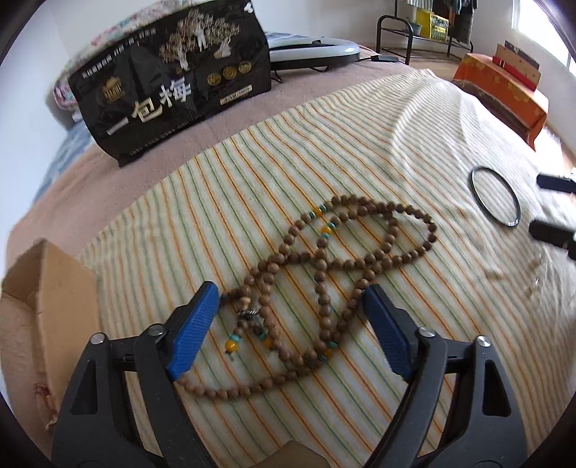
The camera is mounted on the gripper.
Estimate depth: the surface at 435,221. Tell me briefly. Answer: Approximately 13.1 centimetres.
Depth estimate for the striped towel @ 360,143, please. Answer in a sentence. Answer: The depth is 17.5 centimetres.
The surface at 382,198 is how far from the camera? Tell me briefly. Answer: 14.4 centimetres.
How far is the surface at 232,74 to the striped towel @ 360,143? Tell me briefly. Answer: approx 17.5 centimetres
